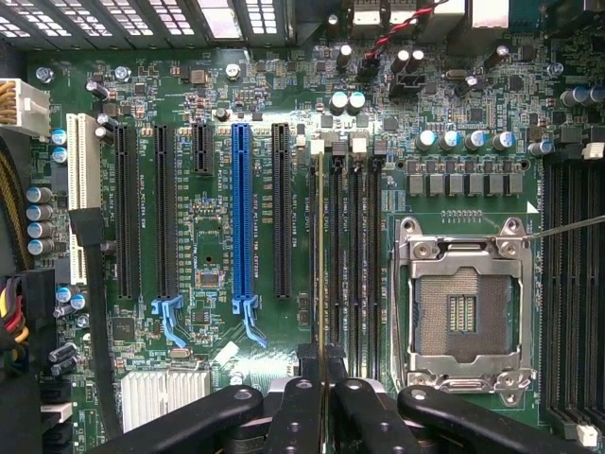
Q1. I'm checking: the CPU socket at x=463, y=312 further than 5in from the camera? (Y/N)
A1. Y

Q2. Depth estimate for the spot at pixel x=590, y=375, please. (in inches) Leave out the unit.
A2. 7.9

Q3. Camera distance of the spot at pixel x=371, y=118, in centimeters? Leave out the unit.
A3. 19.8

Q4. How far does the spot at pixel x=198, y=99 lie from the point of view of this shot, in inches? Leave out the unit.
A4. 7.8

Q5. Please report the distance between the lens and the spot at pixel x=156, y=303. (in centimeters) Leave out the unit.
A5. 18.7

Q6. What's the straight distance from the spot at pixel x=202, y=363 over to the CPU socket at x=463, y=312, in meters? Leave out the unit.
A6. 0.143

